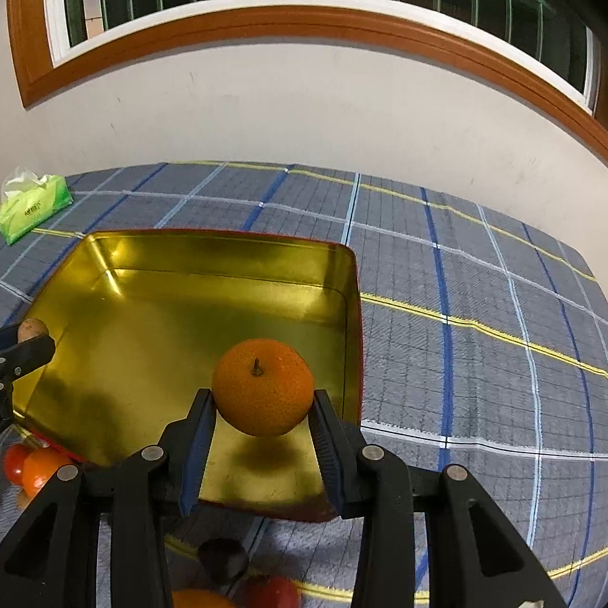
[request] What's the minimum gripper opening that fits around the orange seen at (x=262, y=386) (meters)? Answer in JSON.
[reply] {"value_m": 0.040}
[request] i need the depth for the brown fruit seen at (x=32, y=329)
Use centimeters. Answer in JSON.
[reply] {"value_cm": 14.2}
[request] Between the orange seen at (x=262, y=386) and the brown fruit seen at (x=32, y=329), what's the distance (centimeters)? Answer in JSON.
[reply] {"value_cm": 15.1}
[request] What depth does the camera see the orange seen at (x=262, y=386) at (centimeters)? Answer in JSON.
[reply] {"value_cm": 10.3}
